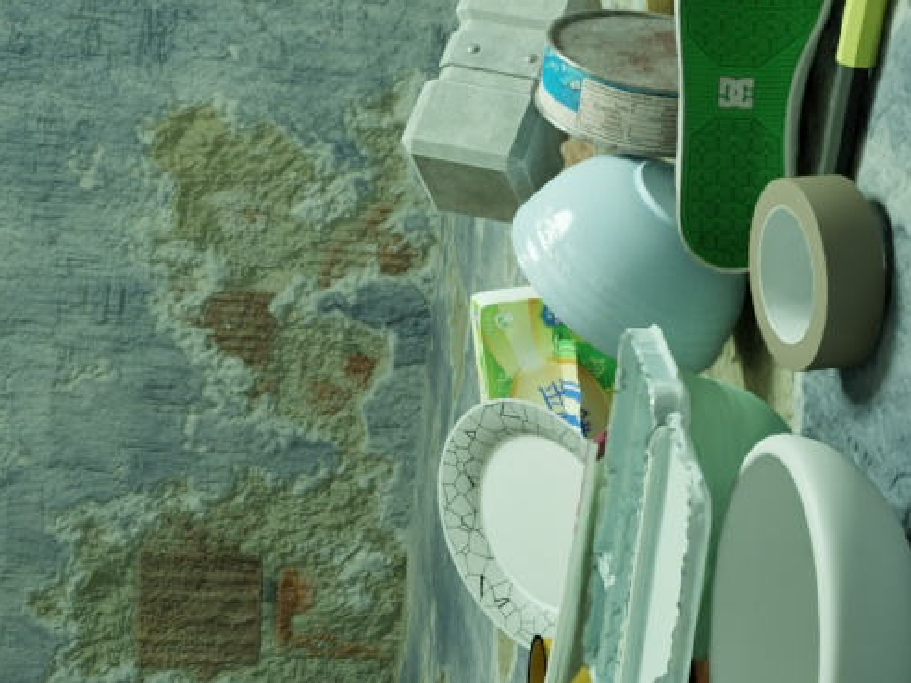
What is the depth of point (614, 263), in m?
0.962
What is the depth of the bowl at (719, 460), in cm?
87.8
